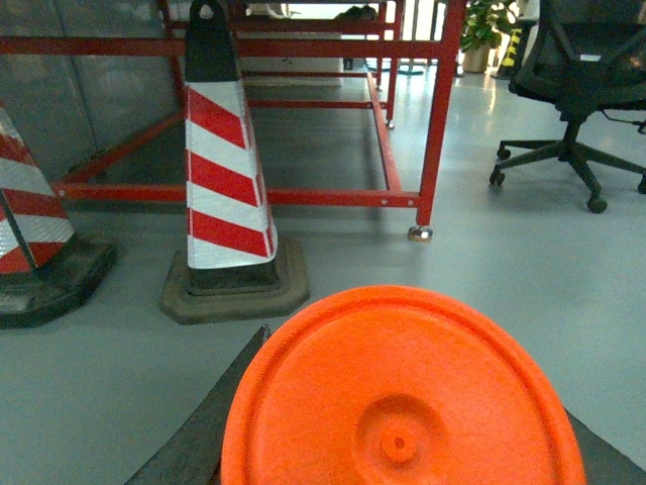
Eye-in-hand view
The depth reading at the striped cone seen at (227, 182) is 916 mm.
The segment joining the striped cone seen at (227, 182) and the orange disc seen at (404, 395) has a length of 903 mm.
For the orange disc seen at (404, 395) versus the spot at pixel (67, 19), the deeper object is the spot at pixel (67, 19).
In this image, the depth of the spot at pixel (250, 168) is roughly 915 mm.
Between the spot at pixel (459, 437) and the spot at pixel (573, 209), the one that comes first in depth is the spot at pixel (459, 437).
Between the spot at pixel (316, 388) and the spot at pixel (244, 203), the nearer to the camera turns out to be the spot at pixel (316, 388).
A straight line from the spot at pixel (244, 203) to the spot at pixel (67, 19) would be 1267 mm long.
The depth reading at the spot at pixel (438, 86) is 1071 mm.
